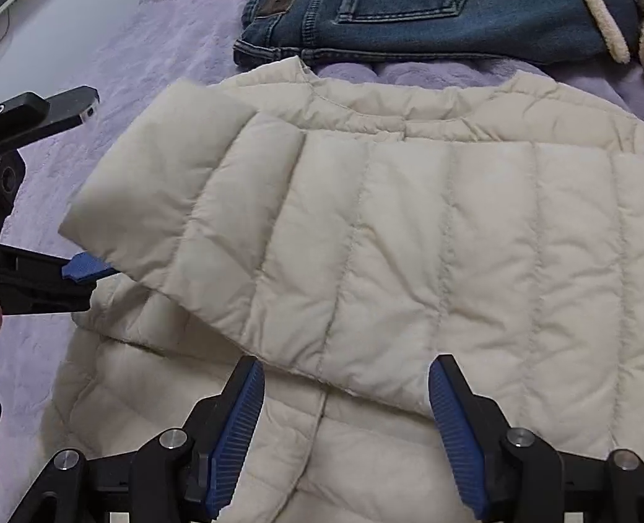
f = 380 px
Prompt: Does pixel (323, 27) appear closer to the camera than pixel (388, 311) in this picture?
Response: No.

